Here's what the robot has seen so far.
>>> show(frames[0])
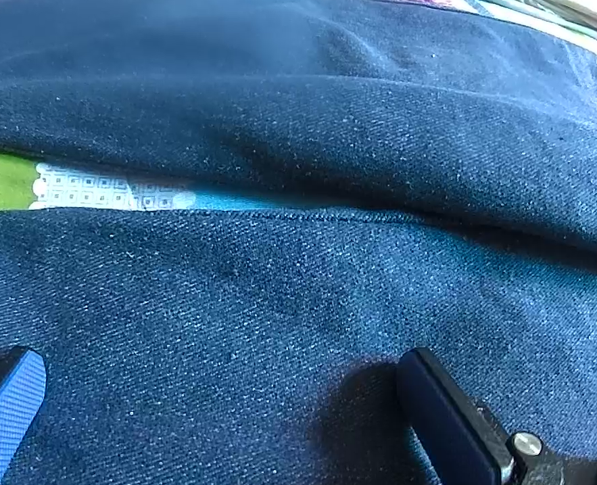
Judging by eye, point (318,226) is 13.5 cm from the camera.
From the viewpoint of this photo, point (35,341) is 10.3 cm away.
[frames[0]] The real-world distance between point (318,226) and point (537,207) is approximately 7.9 cm.
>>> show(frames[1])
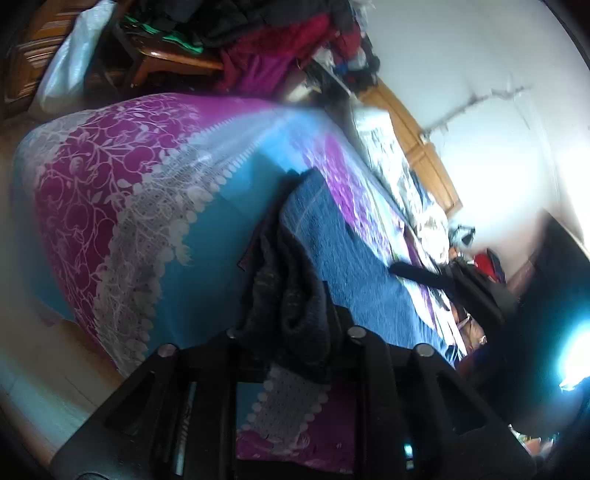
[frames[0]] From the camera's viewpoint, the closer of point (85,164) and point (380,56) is point (85,164).
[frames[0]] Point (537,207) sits 13.1 cm from the camera.
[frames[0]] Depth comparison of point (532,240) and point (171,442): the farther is point (532,240).
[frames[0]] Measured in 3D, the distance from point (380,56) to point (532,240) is 11.4 cm.
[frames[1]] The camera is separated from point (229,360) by 7.1 cm.
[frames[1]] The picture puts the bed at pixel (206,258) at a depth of 11.1 cm.
